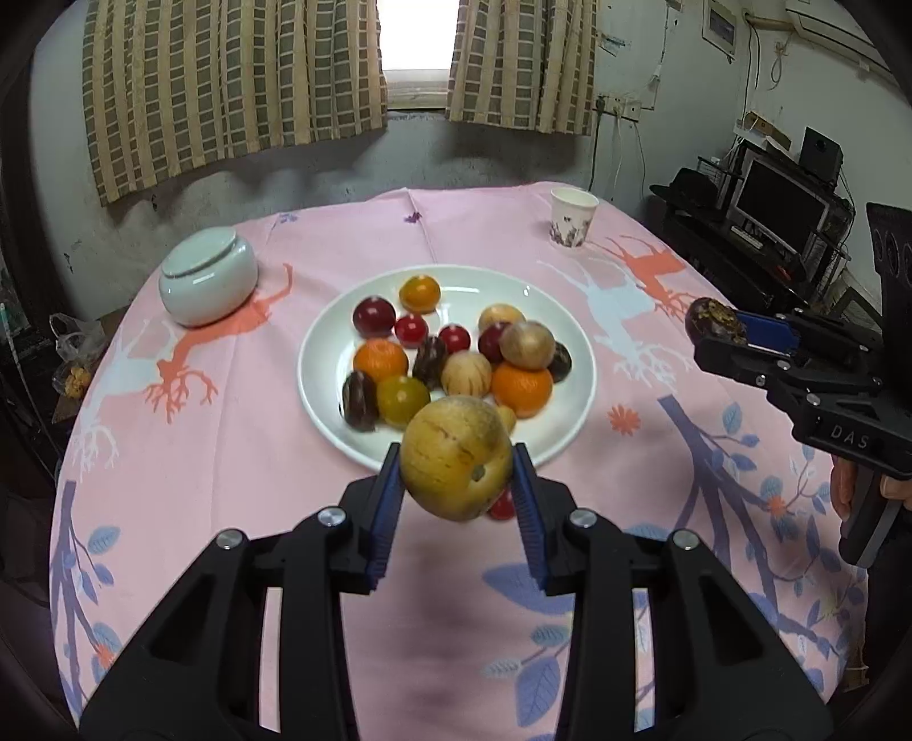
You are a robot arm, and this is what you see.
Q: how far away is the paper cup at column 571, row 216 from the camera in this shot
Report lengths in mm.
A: The paper cup at column 571, row 216 appears at a camera distance of 440 millimeters.
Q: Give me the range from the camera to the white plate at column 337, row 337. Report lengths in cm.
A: The camera sees the white plate at column 337, row 337 at a depth of 31.9 centimeters.
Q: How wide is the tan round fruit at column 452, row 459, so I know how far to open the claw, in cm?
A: The tan round fruit at column 452, row 459 has a width of 3.6 centimeters.
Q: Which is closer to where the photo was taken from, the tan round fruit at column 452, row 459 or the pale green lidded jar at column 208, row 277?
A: Between the tan round fruit at column 452, row 459 and the pale green lidded jar at column 208, row 277, the one closer to the camera is the tan round fruit.
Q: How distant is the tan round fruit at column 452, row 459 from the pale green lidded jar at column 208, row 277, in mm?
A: A straight line from the pale green lidded jar at column 208, row 277 to the tan round fruit at column 452, row 459 would be 372 millimeters long.
